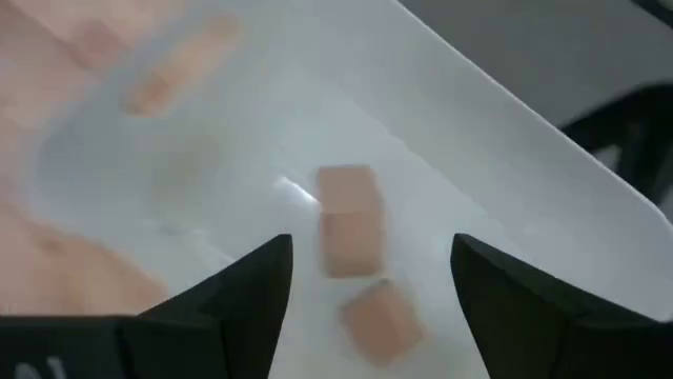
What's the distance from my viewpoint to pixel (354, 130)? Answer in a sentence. The camera sees pixel (354, 130) at a depth of 20.1 centimetres.
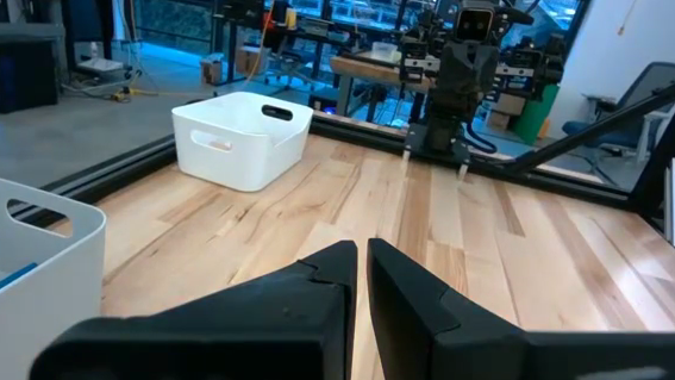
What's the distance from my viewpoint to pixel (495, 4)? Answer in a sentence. The camera sees pixel (495, 4) at a depth of 54.5 centimetres.
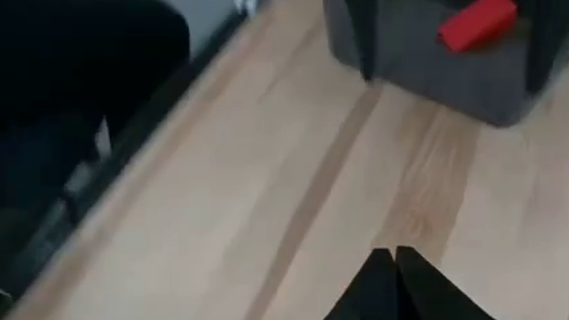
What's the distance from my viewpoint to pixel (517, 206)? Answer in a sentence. The camera sees pixel (517, 206) at a depth of 28.4 centimetres.
